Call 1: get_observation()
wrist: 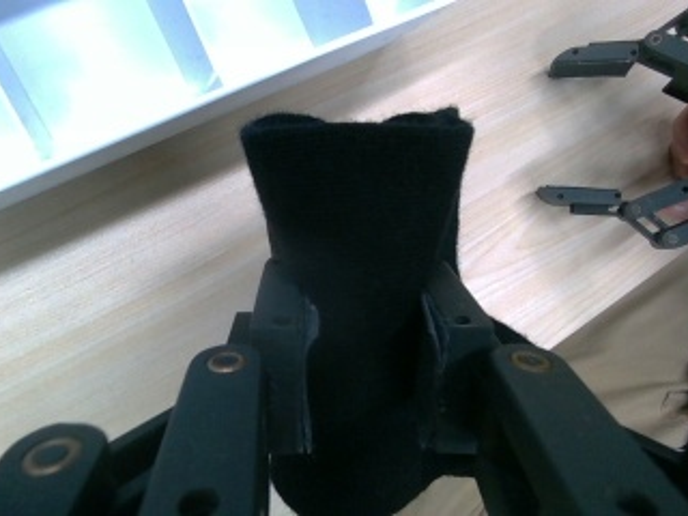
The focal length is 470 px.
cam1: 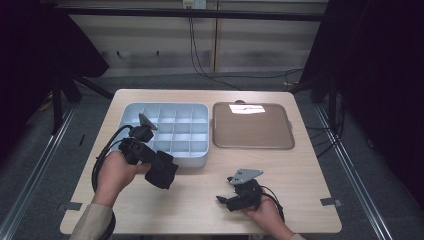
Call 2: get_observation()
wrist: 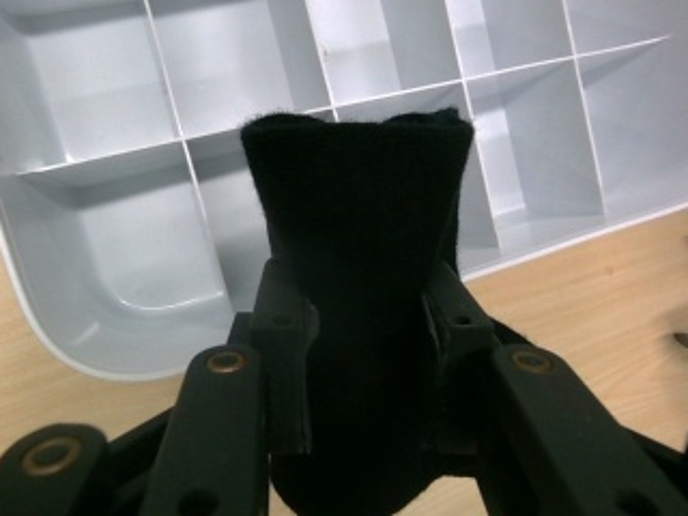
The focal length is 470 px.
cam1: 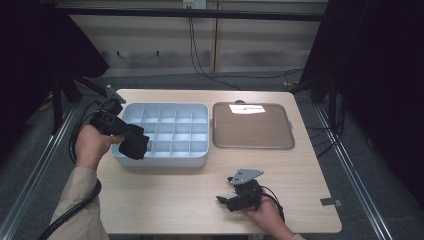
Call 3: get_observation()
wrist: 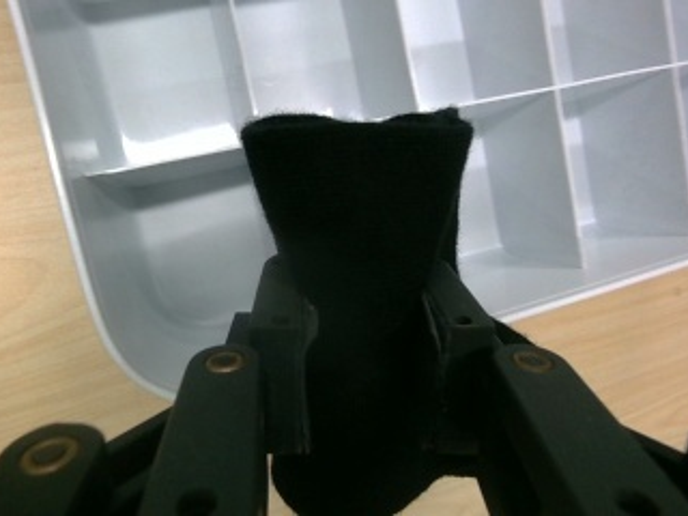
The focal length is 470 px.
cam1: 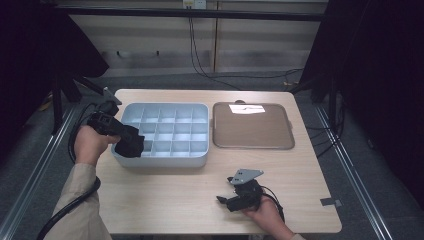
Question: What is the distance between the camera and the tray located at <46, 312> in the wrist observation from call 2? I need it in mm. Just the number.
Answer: 145

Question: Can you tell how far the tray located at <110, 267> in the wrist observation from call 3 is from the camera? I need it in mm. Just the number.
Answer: 149

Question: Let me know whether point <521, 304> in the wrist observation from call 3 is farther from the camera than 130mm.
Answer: Yes

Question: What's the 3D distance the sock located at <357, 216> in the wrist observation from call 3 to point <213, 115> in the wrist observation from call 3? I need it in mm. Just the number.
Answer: 149

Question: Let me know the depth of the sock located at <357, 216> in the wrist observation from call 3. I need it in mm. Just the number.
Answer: 82

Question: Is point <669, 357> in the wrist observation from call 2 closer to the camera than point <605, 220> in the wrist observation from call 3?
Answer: No

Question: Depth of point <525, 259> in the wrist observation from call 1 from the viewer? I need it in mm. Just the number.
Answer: 288

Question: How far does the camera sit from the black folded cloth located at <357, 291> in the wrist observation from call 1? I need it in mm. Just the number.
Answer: 89

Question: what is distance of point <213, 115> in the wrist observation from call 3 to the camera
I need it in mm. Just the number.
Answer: 206

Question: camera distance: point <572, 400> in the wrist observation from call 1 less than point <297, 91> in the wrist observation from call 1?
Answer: Yes

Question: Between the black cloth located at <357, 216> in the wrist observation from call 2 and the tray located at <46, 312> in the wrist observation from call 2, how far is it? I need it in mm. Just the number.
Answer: 121

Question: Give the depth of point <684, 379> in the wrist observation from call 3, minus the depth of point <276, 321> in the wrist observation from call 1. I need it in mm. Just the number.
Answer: 229

